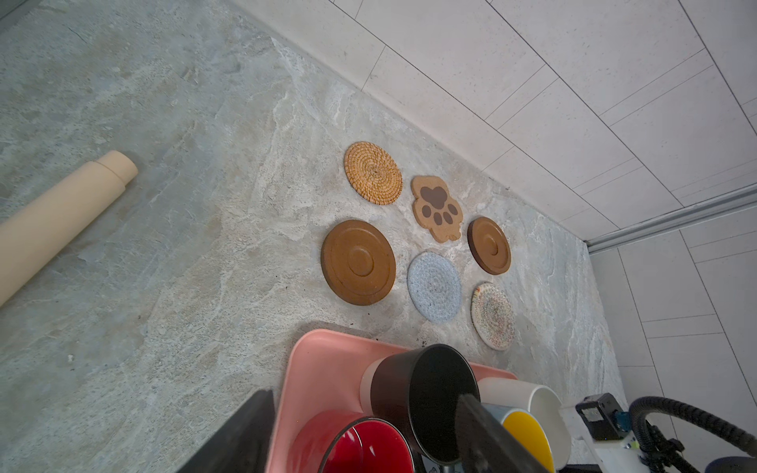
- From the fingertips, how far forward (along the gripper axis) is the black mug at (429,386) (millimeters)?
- 134mm
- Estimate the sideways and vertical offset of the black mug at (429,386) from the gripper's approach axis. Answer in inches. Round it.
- 3in right, 6in down
